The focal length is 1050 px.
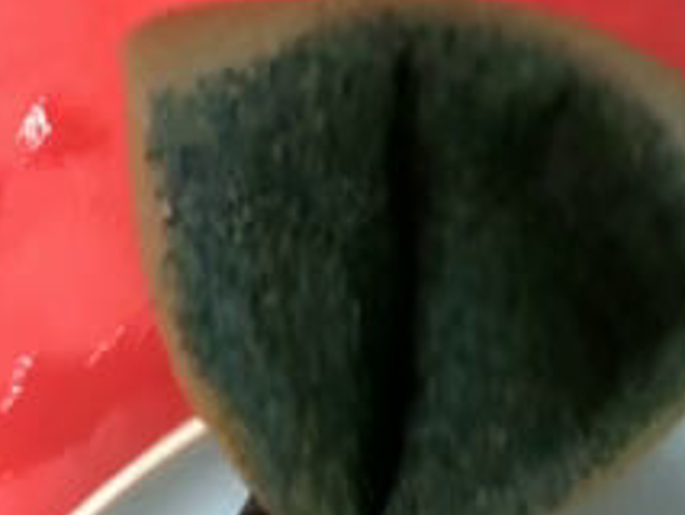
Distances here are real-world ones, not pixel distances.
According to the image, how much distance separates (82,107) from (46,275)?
0.018 m

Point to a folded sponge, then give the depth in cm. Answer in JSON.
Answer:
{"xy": [438, 278], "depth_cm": 7.9}

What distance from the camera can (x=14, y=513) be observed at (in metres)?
0.117

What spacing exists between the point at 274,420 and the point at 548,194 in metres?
0.027

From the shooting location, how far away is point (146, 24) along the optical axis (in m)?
0.110

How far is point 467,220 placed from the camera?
81 mm

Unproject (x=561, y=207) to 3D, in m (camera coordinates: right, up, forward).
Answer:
(0.017, 0.004, 0.082)

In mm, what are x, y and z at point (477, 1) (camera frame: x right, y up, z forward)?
(14, 26, 103)

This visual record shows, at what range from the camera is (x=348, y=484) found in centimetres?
7.6

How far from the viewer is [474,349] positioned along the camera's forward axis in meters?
0.078

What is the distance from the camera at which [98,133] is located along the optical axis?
112mm

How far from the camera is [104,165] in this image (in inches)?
4.42

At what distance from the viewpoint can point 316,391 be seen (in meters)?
0.078
